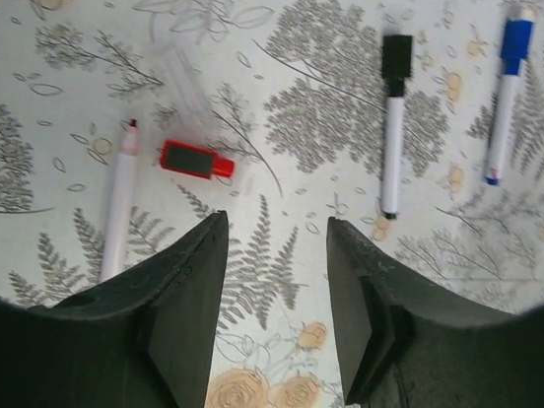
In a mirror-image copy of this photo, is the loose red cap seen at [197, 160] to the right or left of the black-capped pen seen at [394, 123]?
right
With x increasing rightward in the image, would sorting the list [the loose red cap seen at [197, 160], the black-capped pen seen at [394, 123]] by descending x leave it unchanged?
no
